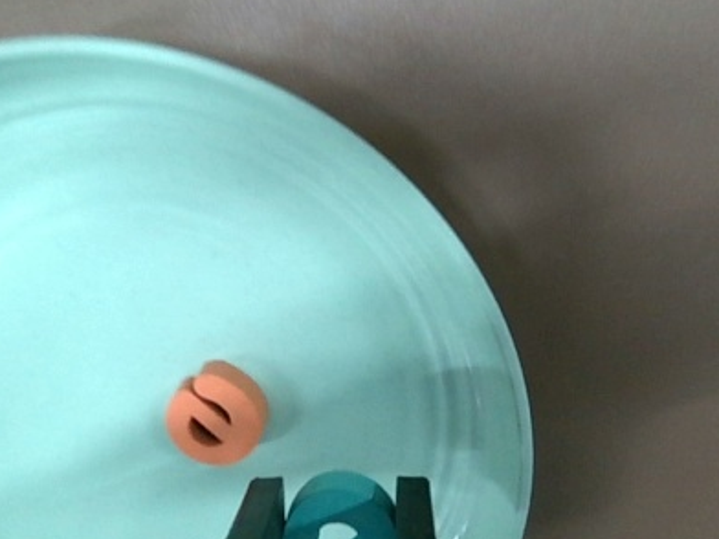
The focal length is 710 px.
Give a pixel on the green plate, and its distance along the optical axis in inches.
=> (10, 206), 6.9 inches
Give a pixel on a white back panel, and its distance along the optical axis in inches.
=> White back panel not found
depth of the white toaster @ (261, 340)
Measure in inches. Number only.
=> No white toaster visible
